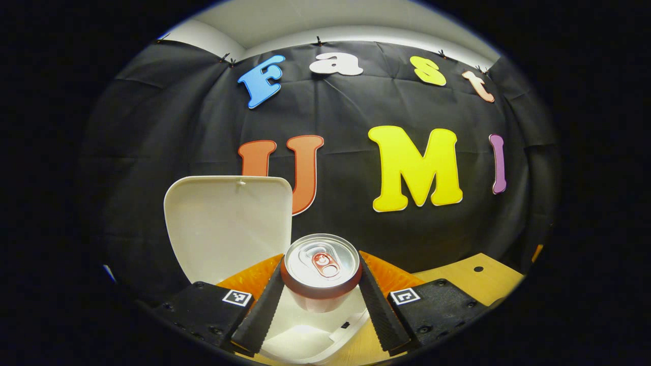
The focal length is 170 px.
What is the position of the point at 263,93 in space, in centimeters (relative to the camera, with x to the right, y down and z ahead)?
(-24.7, -43.1, 52.6)

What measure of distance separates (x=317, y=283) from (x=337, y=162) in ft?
1.395

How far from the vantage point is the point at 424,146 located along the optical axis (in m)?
0.450

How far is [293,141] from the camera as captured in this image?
0.506m

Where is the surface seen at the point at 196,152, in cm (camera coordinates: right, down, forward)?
(-52.7, -16.2, 49.9)

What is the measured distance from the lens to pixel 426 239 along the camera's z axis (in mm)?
447

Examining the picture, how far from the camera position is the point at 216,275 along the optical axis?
141 mm

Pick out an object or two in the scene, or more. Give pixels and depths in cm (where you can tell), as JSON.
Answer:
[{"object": "can", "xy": [321, 264], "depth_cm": 10.8}, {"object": "open bin", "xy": [305, 338]}]

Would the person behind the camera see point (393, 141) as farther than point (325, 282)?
Yes

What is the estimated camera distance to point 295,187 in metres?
0.496

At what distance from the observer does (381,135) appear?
46.6cm

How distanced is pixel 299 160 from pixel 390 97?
0.432 meters

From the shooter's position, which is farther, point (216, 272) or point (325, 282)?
point (216, 272)

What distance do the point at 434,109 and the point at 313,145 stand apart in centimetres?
50.4

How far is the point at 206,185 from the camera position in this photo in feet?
0.436

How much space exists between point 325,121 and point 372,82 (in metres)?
0.280

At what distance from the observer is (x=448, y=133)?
1.436ft

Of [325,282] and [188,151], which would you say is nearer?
[325,282]
